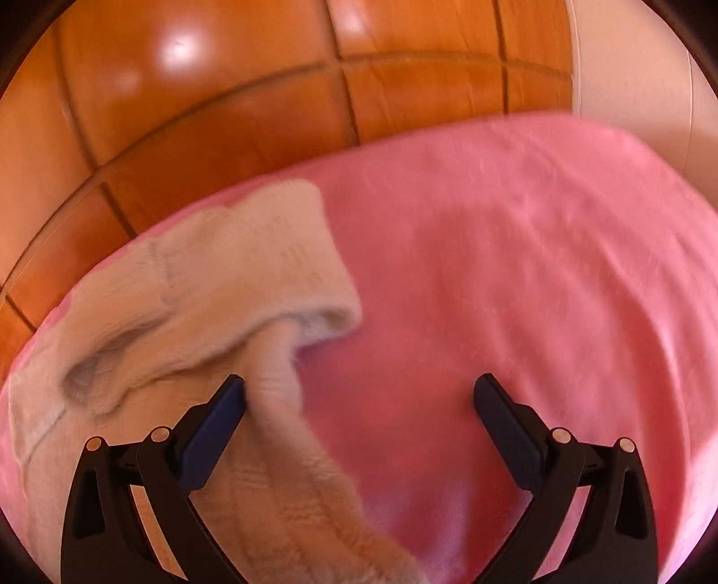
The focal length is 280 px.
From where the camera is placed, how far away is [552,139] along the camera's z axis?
278 millimetres

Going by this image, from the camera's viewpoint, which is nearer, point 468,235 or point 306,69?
point 468,235

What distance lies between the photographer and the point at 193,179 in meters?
0.302

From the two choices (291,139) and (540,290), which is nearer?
(540,290)

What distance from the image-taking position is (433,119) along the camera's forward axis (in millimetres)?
383

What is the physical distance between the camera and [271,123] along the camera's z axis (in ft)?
0.997

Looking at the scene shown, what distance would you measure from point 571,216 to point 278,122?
1.171ft

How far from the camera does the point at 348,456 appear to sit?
0.097m

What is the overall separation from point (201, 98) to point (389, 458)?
0.412 metres

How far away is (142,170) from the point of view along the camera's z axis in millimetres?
258

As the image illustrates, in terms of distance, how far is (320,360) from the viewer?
0.128 meters

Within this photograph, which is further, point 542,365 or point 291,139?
point 291,139

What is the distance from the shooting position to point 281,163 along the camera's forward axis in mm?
343

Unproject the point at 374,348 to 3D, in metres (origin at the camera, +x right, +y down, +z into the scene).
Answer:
(0.007, 0.023, 0.129)

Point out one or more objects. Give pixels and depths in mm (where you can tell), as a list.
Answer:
- garment (216, 288)
- long sleeve-like strip (287, 431): 88 mm

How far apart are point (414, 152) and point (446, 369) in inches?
9.87

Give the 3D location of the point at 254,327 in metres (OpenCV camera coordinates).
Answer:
(-0.047, 0.013, 0.118)

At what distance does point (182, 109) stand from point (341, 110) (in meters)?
0.223
